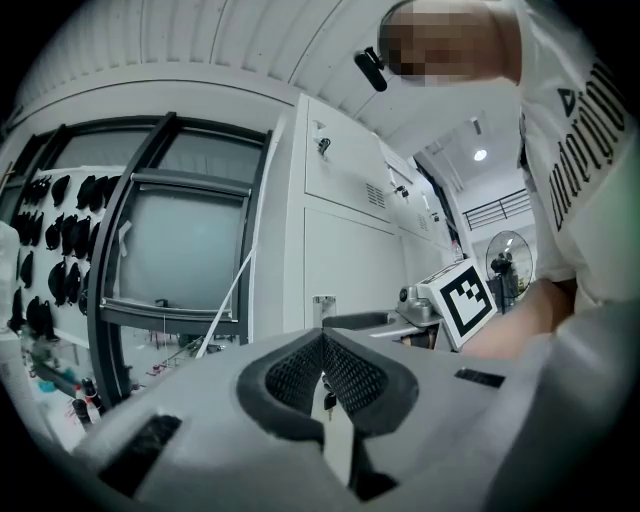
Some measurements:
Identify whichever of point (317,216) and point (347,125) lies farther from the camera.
point (347,125)
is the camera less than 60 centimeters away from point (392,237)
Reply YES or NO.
YES
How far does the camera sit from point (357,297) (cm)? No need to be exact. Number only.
26
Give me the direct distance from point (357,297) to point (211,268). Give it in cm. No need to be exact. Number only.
87
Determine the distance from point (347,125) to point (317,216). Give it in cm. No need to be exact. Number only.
43
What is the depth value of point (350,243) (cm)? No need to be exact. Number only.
28
